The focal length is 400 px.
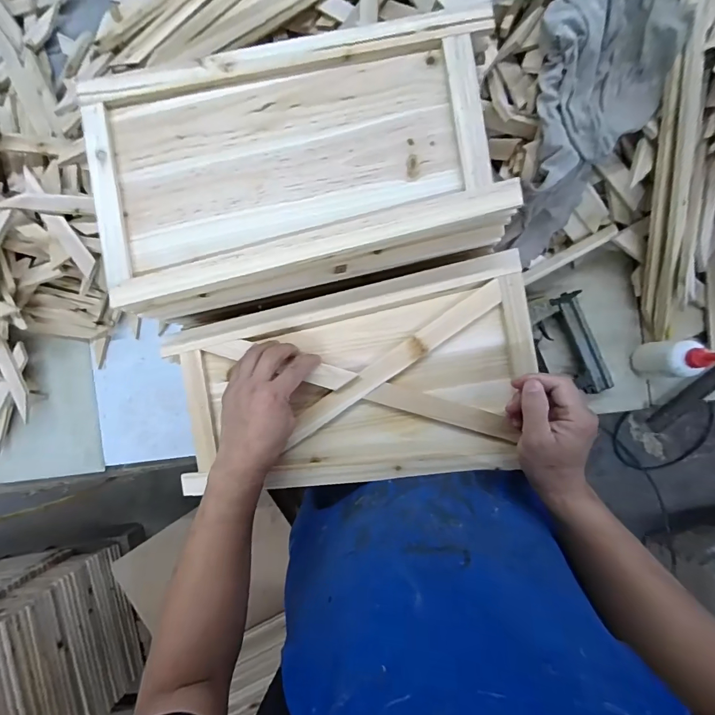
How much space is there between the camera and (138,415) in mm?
748

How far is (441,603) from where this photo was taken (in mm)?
272

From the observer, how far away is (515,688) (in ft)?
0.703

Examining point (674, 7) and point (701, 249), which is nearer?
point (674, 7)

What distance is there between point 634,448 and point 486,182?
1.255m

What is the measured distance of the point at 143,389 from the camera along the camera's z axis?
0.749 meters

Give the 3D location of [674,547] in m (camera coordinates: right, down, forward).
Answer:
(0.876, 0.533, 1.131)

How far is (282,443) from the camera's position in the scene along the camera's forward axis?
43.1 cm

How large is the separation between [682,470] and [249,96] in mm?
1521

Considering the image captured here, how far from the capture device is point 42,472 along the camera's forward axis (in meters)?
0.742

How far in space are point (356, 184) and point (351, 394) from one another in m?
0.234

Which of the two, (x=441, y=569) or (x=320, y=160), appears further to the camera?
(x=320, y=160)

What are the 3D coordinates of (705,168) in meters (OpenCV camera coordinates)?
(0.492, -0.264, 0.626)

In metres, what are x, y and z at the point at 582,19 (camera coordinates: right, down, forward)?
(0.275, -0.414, 0.549)

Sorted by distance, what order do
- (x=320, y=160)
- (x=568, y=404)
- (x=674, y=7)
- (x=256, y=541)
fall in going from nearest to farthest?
1. (x=568, y=404)
2. (x=320, y=160)
3. (x=674, y=7)
4. (x=256, y=541)

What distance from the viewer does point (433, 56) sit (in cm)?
44.8

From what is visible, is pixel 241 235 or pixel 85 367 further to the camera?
pixel 85 367

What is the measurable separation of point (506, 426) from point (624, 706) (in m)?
0.283

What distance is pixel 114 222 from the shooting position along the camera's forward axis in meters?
0.450

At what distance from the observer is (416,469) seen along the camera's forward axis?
482mm

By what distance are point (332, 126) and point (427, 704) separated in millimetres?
505

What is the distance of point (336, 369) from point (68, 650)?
1245 millimetres

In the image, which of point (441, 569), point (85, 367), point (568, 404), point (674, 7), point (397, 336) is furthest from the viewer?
point (85, 367)
